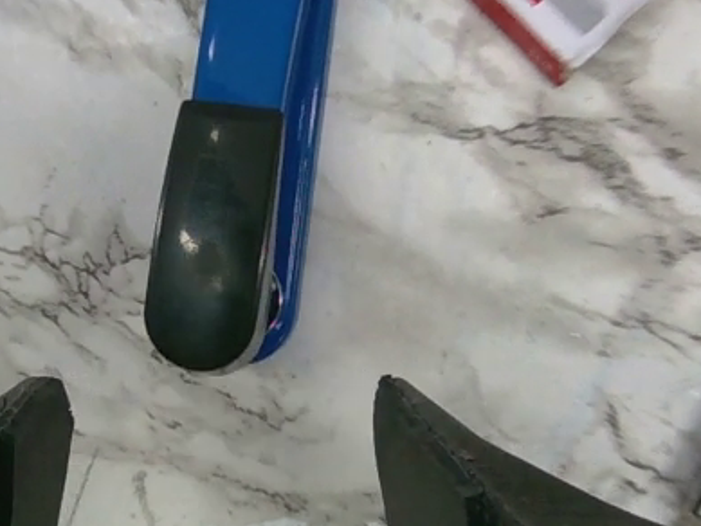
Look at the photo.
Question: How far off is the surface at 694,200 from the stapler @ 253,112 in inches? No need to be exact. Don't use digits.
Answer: five inches

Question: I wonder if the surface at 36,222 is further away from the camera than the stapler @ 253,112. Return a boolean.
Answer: true

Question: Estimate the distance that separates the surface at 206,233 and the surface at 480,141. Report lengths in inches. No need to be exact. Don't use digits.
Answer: four inches

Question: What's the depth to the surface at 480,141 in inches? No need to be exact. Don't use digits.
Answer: nine inches

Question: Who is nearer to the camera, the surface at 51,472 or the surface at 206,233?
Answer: the surface at 51,472

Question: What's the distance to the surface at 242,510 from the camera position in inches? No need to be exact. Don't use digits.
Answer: ten inches

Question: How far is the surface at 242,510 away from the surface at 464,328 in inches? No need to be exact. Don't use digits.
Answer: four inches

